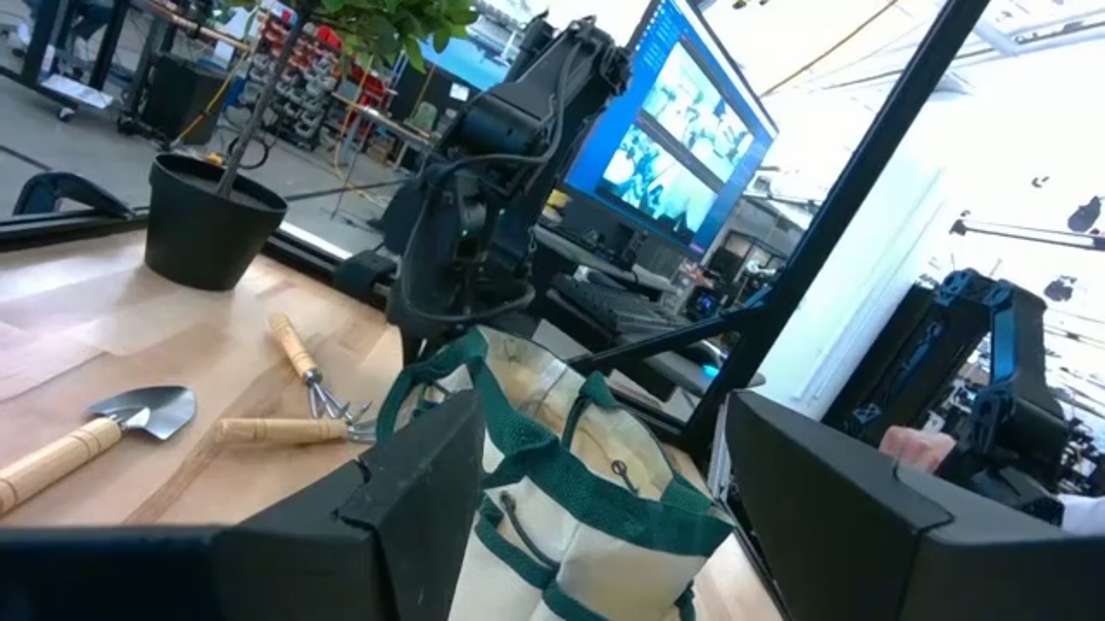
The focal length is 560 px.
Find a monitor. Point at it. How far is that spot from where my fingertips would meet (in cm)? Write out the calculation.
Where the fingertips would meet: at (609, 413), depth ≈ 11.0 cm
Monitor: at (674, 152), depth ≈ 118.7 cm
Forward = object depth - fingertip depth = 118.7 - 11.0 = 107.7 cm
Right of the fingertips ≈ 23.8 cm
Down from the fingertips ≈ -36.5 cm
Total distance = √(forward² + right² + down²) = √(107.7² + 23.8² + (-36.5)²) = 116.2 cm
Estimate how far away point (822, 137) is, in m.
4.339
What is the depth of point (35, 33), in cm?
286.6
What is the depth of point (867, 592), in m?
0.067
